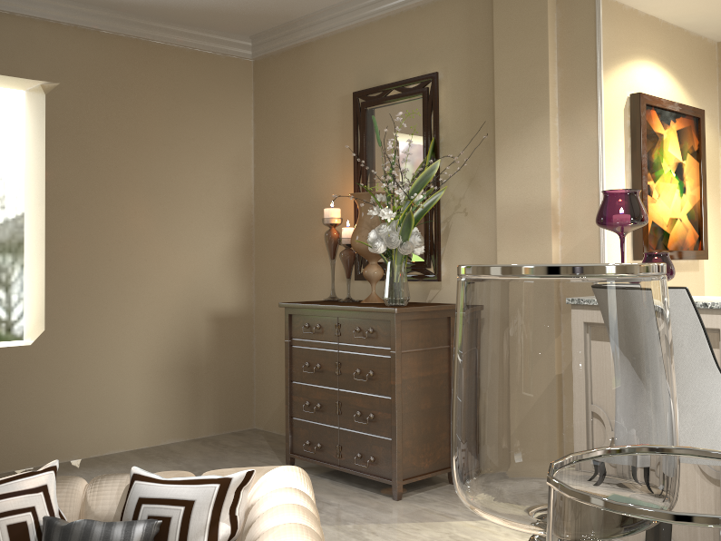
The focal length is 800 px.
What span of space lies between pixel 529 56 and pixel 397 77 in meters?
0.85

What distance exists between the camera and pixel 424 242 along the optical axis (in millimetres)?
3835

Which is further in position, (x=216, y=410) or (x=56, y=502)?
(x=216, y=410)

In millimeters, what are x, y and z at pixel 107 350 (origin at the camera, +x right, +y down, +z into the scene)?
(-1348, 426, 4326)

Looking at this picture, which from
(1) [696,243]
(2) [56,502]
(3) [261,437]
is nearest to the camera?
(2) [56,502]

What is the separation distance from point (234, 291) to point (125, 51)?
4.95ft

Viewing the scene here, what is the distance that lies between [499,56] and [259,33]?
188 centimetres

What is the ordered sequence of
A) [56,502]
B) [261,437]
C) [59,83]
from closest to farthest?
[56,502] < [59,83] < [261,437]

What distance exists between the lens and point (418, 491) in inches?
140

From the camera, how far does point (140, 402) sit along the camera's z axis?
4.45 metres

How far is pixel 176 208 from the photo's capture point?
15.1 feet

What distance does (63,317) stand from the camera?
13.7 feet

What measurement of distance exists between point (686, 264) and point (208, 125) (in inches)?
108

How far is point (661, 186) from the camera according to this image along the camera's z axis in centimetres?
340

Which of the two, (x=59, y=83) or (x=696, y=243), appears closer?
(x=696, y=243)

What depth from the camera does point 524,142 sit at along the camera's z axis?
3366mm

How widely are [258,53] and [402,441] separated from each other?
8.57ft

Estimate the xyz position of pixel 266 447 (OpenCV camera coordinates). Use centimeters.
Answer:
(-52, 96, 445)

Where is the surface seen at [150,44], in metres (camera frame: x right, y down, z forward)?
(-1.18, -1.27, 4.48)

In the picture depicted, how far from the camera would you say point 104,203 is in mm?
4309

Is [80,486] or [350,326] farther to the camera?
[350,326]

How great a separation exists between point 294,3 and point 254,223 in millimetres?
1375

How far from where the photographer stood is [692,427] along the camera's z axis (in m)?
1.85
